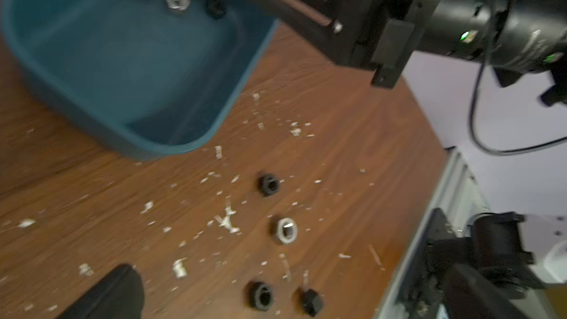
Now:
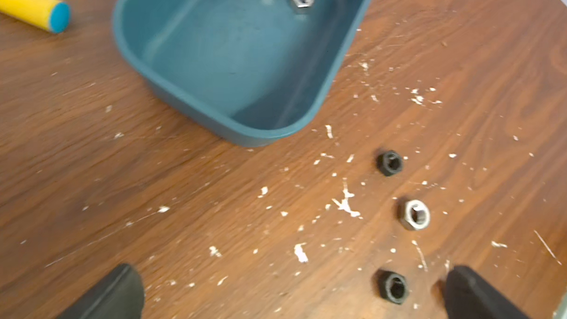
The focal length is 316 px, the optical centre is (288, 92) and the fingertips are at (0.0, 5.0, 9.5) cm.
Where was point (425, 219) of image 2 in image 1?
[293, 235]
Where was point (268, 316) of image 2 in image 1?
out of view
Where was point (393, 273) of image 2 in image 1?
[263, 283]
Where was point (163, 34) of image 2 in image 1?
[52, 28]
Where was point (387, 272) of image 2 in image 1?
[257, 283]
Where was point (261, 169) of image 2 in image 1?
[148, 184]
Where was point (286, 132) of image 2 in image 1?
[184, 149]
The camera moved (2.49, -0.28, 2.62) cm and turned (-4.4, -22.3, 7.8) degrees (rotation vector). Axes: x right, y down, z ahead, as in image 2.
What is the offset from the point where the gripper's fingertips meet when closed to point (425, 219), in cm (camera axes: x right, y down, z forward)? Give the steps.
Same point in image 1: (293, 235)
Lens distortion: small, but non-square pixels can throw off triangulation
Depth by eye ≈ 28.7 cm
Right of the camera ≈ 12.4 cm
Down from the camera ≈ 10.7 cm
From the fingertips = (right, down, depth) − fingertips = (12.4, 10.7, 28.7) − (0.0, 5.0, 9.5) = (12.4, 5.7, 19.2) cm
Would the fingertips close on that exact spot? no
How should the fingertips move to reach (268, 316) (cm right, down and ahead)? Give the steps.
Same point in image 1: out of view, so can't triangulate
Depth by eye ≈ 23.6 cm
Right of the camera ≈ -1.5 cm
Down from the camera ≈ 15.6 cm
From the fingertips = (right, down, depth) − fingertips = (-1.5, 15.6, 23.6) − (0.0, 5.0, 9.5) = (-1.5, 10.6, 14.1) cm
Would the fingertips close on that exact spot? no
